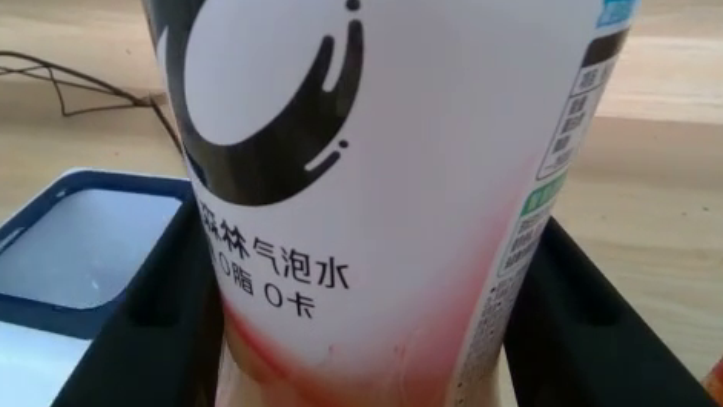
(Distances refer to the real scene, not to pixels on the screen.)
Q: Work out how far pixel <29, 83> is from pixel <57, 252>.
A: 20.4 inches
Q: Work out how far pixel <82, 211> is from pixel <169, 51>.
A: 7.1 inches
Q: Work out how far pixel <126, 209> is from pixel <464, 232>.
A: 7.3 inches
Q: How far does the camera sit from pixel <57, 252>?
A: 7.5 inches
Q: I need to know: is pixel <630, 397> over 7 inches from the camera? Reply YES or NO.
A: NO
